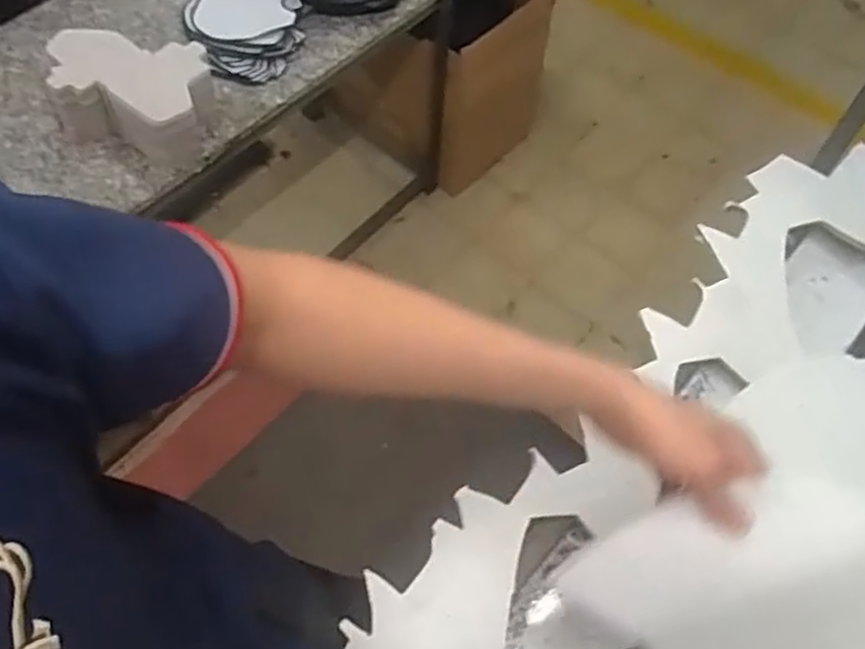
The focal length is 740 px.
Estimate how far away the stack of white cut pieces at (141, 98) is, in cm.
126.8
